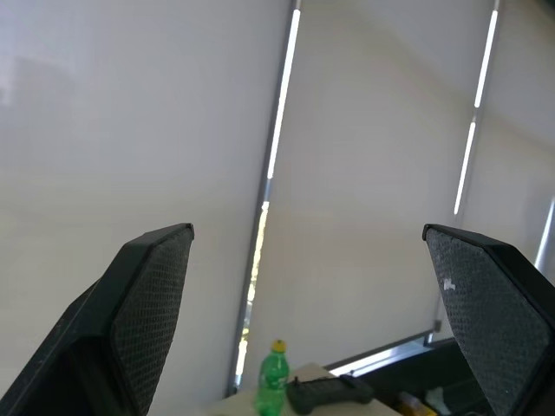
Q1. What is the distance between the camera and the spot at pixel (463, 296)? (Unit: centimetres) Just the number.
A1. 8.5

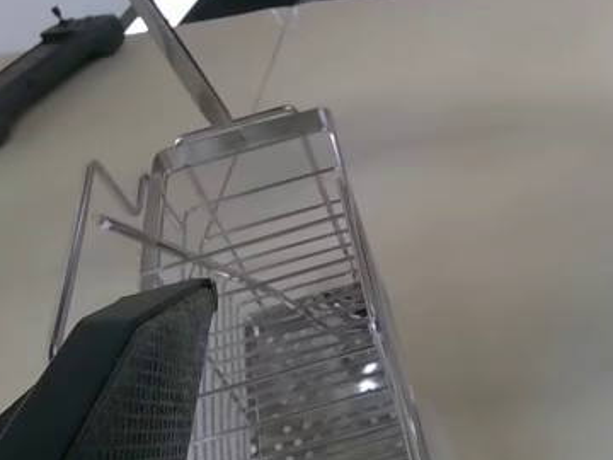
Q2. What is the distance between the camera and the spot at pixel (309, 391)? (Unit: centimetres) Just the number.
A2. 34.4

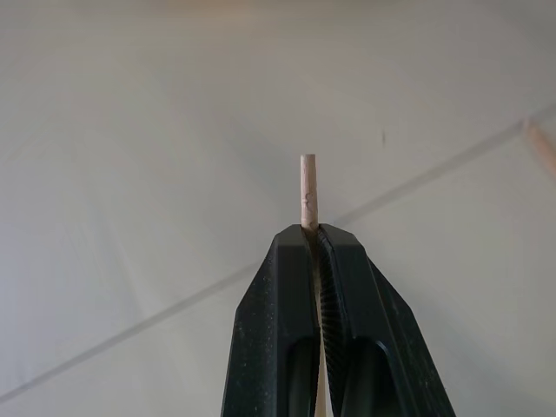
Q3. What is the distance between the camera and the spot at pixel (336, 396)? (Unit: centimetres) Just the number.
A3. 6.8

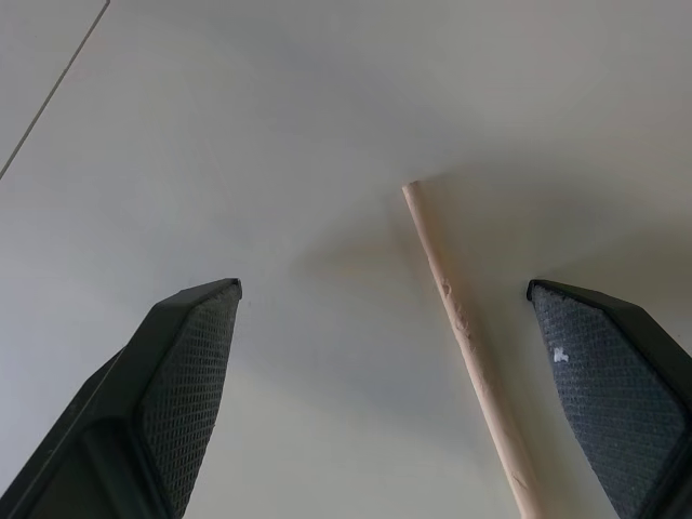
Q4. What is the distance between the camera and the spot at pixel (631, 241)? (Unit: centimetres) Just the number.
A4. 9.6

